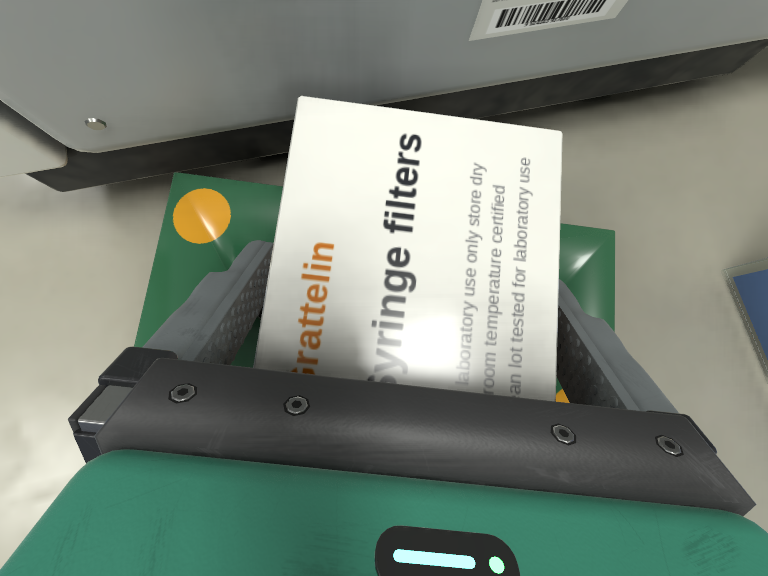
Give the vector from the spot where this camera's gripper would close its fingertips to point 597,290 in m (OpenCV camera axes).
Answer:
(0.102, 0.005, 0.035)

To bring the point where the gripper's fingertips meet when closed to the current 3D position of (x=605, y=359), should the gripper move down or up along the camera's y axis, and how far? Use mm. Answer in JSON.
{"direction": "down", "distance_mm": 25}

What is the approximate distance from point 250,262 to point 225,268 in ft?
0.19

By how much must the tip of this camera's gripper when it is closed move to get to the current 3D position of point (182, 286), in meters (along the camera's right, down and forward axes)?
(-0.107, 0.003, 0.022)

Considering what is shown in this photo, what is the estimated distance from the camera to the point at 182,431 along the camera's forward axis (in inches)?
2.49

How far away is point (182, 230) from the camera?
0.629ft

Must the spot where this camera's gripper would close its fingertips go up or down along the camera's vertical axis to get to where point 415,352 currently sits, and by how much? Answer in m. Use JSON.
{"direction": "down", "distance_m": 0.023}

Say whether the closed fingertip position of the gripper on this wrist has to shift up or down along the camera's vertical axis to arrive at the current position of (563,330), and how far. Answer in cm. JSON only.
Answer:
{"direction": "down", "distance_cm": 1.9}

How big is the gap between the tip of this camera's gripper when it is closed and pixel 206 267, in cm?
10.0

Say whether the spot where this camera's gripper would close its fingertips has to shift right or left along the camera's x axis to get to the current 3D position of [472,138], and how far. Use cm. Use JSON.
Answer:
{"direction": "right", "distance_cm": 2.0}

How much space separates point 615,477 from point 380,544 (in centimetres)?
4.3

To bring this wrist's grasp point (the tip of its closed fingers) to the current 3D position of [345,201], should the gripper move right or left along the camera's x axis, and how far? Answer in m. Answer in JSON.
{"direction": "left", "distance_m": 0.021}

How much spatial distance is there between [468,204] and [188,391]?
0.308 feet

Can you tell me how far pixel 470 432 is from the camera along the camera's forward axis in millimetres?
70

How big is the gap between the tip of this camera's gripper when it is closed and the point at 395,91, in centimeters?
9.7

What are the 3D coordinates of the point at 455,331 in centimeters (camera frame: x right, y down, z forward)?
(2.2, 1.3, 11.5)

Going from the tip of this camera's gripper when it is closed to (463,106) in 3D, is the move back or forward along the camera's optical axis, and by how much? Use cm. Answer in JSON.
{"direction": "forward", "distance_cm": 7.8}

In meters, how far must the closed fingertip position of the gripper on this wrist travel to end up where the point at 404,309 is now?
0.05

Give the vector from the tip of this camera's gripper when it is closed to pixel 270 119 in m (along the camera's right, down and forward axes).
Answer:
(-0.065, -0.080, 0.025)

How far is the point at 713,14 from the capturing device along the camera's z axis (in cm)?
18.8
